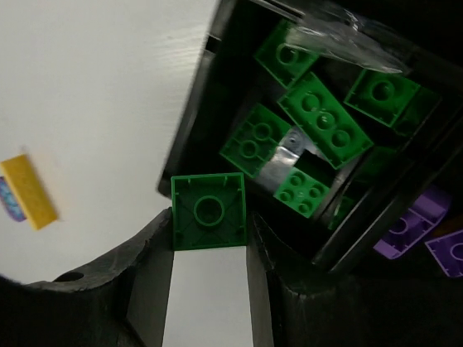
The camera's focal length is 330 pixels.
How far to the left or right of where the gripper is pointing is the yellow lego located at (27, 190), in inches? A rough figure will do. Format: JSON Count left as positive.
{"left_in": 9}
